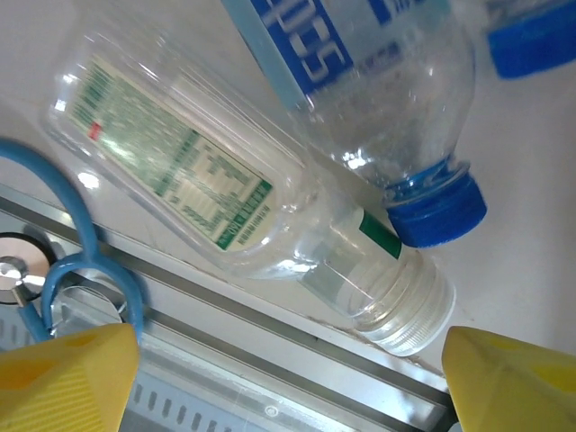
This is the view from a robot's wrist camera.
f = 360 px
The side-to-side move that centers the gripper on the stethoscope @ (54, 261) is 146 mm to the left.
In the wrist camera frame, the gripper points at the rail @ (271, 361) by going down.
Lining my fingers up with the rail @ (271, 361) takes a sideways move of 11 mm to the left.
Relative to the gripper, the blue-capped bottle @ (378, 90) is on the right.
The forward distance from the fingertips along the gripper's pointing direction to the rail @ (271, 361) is 75 mm.
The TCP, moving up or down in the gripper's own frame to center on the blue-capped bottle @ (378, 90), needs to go 59 mm up.
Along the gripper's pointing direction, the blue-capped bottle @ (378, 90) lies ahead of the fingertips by 36 mm.
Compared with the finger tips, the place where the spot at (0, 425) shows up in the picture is lower.
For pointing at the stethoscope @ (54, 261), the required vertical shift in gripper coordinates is down.
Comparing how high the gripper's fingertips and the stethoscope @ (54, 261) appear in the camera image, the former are lower.
